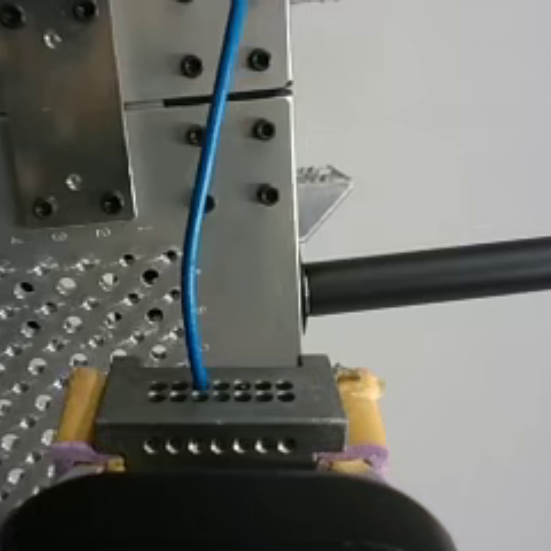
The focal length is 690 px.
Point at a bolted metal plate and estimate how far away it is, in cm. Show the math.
Pixel: (58, 113)
Edges: (5, 117), (123, 101)
Apparent size = √((123 - 5)² + (117 - 101)²) = 119 px
Physical size ≈ 5.2 cm
Depth = focal length × physical size / apparent size = 690 × 5.2 / 119 = 30.2 cm
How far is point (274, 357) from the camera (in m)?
0.350
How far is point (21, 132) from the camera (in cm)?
30.3
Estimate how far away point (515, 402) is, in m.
0.627
